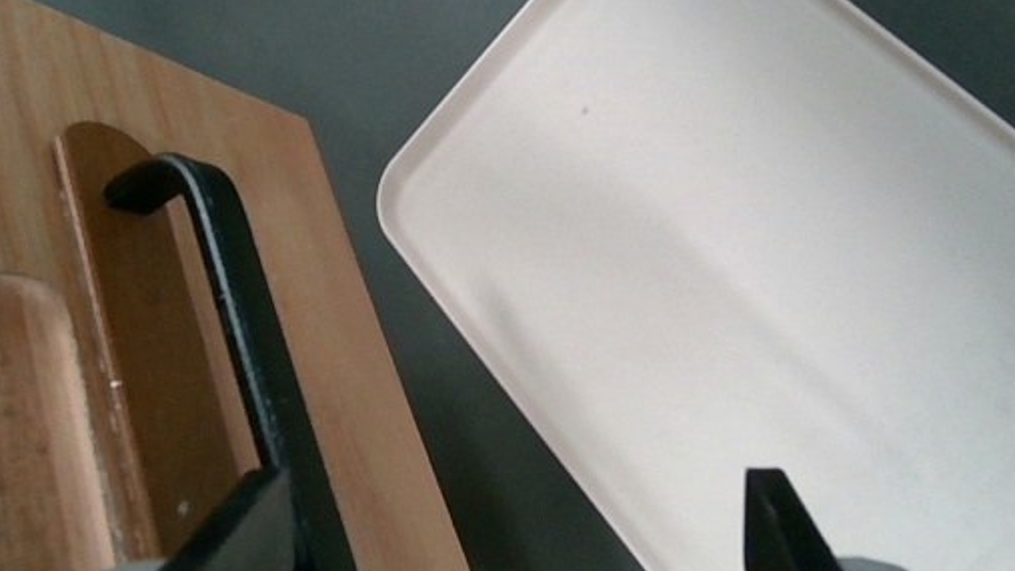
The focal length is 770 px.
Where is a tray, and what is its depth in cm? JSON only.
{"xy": [809, 259], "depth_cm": 37.8}
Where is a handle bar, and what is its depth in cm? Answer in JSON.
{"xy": [259, 337], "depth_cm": 18.8}
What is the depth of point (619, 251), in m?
0.42
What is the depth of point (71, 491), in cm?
15.9
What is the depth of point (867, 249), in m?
0.37
